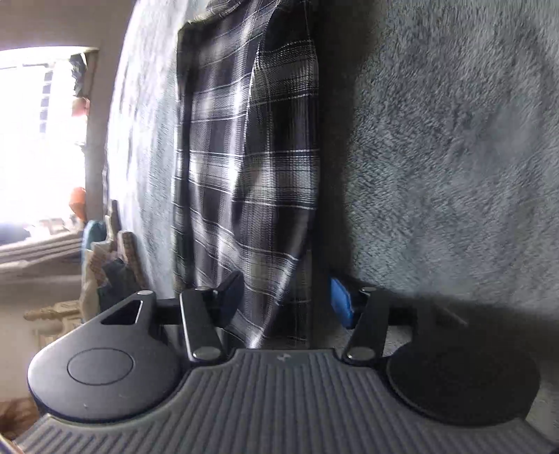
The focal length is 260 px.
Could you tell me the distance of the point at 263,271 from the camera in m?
0.14

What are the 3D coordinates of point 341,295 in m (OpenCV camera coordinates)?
(0.024, 0.032, 0.101)

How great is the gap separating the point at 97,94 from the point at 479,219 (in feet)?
6.88

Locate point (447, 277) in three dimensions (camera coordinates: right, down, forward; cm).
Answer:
(7.4, 2.7, 9.9)

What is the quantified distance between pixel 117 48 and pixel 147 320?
6.718 feet

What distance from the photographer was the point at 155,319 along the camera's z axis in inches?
2.81

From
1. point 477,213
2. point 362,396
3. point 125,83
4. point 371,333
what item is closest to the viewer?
point 362,396

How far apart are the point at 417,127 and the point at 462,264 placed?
6.4 cm

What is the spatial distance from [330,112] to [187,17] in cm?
32.4

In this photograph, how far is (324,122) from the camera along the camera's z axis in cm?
13.2

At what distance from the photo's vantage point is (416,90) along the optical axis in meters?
0.10

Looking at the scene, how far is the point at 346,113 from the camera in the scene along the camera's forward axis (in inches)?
5.04

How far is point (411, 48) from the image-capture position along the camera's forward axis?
9.5 centimetres

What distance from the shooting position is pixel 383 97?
0.366 feet

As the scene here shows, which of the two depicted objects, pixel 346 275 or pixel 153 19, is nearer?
pixel 346 275

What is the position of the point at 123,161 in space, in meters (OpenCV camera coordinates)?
(-0.394, -0.140, 0.553)

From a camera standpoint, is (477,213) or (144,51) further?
(144,51)

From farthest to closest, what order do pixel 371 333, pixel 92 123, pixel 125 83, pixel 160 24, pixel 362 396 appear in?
pixel 92 123 → pixel 125 83 → pixel 160 24 → pixel 371 333 → pixel 362 396

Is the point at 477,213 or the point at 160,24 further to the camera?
the point at 160,24

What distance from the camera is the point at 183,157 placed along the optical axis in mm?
257

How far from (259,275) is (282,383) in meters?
0.10

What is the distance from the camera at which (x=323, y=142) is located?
134 mm

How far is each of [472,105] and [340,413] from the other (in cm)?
11.7
